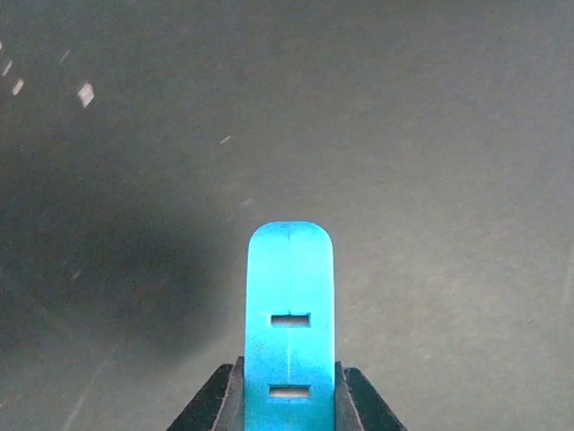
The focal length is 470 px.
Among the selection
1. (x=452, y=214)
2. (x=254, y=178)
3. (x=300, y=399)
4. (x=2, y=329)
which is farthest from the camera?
(x=452, y=214)

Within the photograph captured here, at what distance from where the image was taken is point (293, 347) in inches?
3.25

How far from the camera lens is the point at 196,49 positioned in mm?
176

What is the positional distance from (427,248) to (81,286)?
0.144 meters

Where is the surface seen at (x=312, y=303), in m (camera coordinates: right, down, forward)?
(0.005, 0.016, 0.085)

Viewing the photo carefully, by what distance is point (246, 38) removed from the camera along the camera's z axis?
0.183 m

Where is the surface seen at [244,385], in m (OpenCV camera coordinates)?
(-0.007, 0.030, 0.081)

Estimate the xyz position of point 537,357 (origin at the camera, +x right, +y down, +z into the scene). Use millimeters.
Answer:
(127, 72, 231)

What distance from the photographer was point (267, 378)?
8.1 centimetres

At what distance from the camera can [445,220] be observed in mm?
214

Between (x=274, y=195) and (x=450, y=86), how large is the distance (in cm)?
10.3

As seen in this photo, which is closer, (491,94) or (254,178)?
(254,178)

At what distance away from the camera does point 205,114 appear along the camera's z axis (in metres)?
0.176

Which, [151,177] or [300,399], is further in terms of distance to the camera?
[151,177]

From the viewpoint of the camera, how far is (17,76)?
15.3 cm

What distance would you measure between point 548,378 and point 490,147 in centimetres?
12.2

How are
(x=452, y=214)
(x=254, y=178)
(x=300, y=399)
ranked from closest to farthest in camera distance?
(x=300, y=399) → (x=254, y=178) → (x=452, y=214)

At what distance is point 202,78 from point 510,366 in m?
0.195

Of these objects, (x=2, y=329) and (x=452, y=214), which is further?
(x=452, y=214)

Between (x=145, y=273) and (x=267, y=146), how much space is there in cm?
6.7

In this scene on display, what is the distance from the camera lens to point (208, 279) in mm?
172

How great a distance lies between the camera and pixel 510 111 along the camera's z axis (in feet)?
0.764

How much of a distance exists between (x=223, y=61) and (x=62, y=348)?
11.8cm
